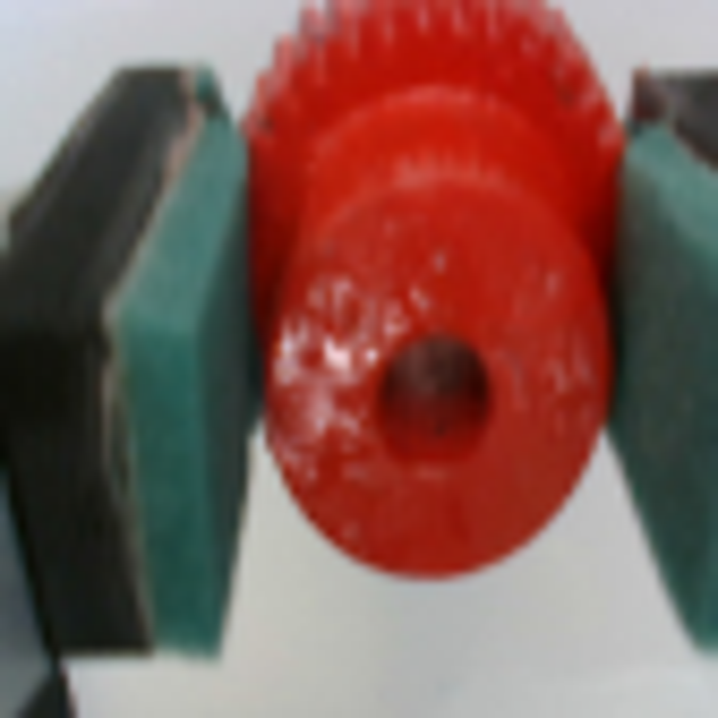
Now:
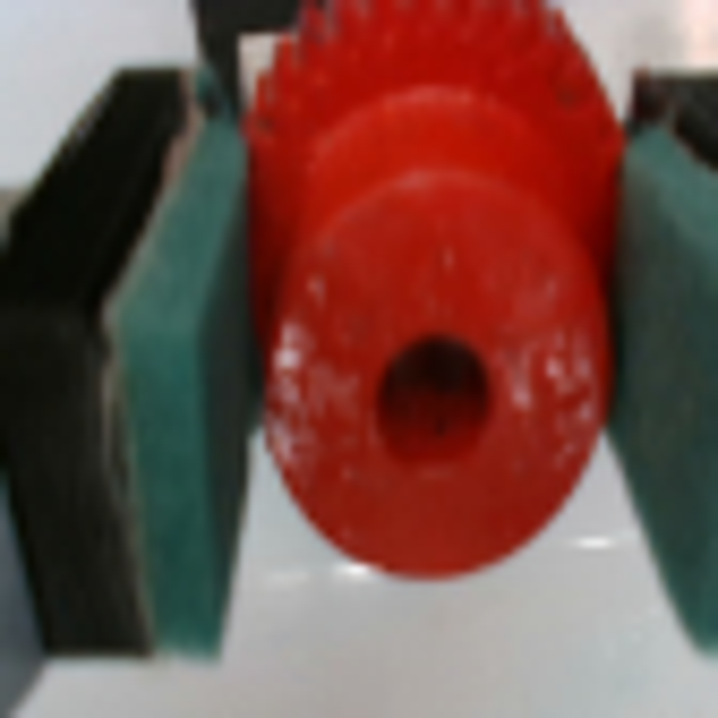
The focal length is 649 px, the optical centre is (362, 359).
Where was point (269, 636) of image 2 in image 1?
out of view
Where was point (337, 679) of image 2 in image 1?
out of view
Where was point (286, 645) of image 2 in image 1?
out of view
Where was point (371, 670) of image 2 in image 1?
out of view
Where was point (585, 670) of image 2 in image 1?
out of view
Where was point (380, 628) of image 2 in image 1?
out of view
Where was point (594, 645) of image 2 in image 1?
out of view
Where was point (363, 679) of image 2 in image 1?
out of view
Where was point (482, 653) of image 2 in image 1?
out of view
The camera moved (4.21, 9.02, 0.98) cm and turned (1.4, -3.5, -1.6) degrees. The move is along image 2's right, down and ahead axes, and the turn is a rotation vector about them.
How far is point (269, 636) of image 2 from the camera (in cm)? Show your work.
Same point in image 1: out of view, so can't triangulate
Depth by eye ≈ 32.5 cm
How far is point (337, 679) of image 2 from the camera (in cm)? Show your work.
Same point in image 1: out of view, so can't triangulate
Depth by eye ≈ 32.9 cm
